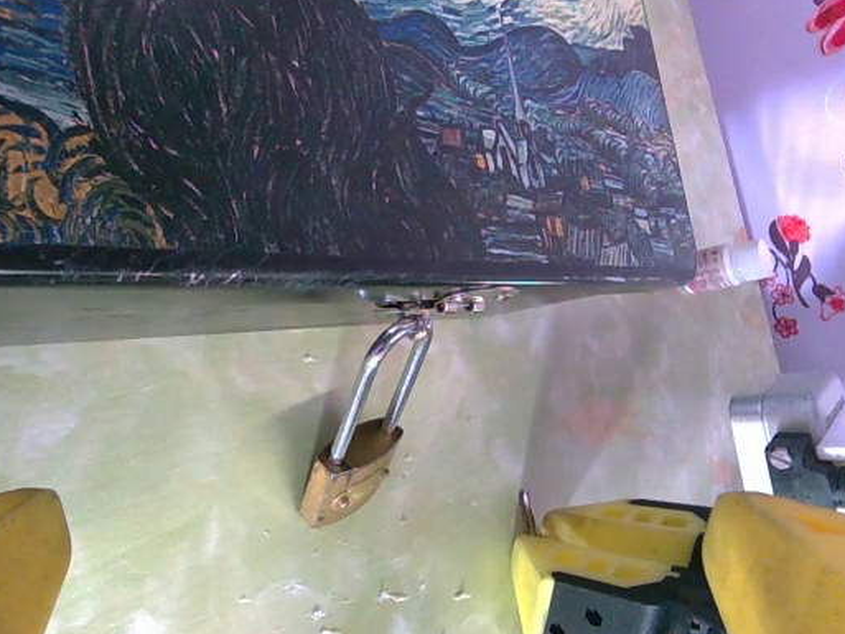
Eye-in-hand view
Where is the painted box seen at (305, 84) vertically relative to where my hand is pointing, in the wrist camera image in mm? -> up: 48 millimetres
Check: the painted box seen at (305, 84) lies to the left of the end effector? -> yes
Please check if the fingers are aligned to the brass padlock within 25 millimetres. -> no
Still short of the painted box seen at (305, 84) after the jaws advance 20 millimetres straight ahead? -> yes
